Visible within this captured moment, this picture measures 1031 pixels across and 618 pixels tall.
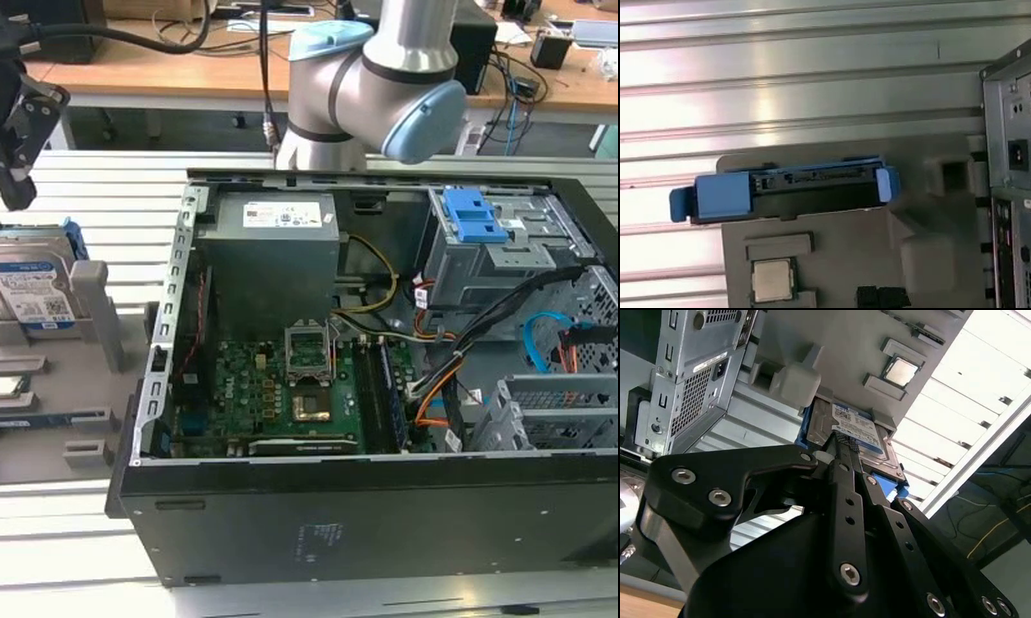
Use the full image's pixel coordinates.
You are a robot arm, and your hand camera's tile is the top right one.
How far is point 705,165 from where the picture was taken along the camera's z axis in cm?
38.3

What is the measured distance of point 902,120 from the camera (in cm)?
37.7

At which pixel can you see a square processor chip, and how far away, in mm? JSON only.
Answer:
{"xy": [771, 281], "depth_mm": 362}

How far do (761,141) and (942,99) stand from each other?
0.164 m

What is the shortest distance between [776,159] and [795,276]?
0.100 m

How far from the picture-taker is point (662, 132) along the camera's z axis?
0.386 m

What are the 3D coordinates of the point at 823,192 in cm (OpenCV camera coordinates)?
(-0.1, 2.0, 22.3)

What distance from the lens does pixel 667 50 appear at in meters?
0.387

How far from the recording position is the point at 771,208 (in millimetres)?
223

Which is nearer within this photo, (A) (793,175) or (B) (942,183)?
(A) (793,175)

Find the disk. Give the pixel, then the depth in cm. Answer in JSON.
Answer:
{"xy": [782, 185], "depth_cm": 22.4}

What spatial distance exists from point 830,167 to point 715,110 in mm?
188

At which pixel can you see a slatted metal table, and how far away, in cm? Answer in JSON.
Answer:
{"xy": [778, 17], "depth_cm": 38.3}

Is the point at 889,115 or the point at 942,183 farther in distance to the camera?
the point at 889,115

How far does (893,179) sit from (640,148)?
259 mm

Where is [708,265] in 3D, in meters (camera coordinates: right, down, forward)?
(-0.101, 0.095, 0.382)

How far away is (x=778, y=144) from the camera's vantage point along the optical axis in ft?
1.250

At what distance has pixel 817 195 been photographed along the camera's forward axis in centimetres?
22.3

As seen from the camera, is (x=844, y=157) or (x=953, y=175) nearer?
(x=953, y=175)

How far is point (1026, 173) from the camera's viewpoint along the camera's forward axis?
12.60 inches
